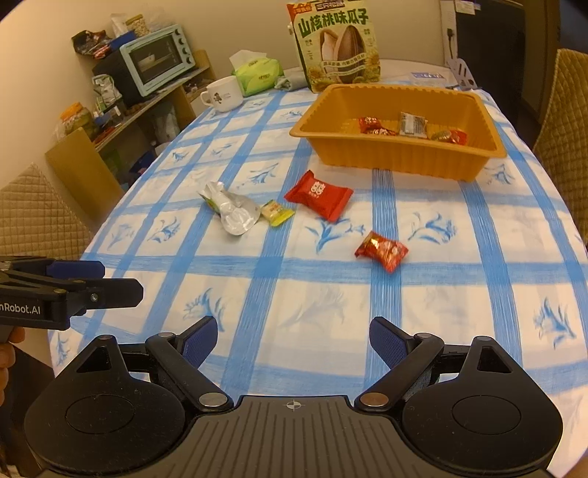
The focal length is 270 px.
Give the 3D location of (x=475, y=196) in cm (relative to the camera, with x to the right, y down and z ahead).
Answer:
(22.5, -7.2, 28.3)

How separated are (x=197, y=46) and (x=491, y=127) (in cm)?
153.9

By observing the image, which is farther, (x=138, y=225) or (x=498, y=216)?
(x=138, y=225)

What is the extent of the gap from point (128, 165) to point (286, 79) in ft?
3.411

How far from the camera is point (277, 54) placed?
114.3 cm

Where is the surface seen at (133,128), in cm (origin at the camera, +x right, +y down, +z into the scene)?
(-91.0, -71.9, 125.0)

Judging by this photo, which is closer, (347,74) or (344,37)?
(344,37)

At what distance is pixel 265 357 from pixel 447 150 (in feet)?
0.972

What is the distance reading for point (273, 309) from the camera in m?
0.257

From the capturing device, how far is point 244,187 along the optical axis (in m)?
0.395

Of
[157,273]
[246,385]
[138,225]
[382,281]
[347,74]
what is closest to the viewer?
[246,385]

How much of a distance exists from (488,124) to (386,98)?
0.196 metres

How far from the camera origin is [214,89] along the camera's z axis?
59.6cm

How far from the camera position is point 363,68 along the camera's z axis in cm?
55.6

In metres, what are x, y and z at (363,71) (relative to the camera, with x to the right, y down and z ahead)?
(0.173, -0.457, 0.562)

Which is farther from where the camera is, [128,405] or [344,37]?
[344,37]

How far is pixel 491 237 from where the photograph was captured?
0.798 ft

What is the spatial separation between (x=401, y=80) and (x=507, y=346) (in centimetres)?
67.6

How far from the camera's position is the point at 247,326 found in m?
0.251

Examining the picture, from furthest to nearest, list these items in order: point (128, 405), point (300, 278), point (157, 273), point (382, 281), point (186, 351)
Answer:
point (157, 273) → point (300, 278) → point (382, 281) → point (186, 351) → point (128, 405)

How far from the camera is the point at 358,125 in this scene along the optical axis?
441 mm

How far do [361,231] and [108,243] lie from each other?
417 mm

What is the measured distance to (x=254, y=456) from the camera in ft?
0.132
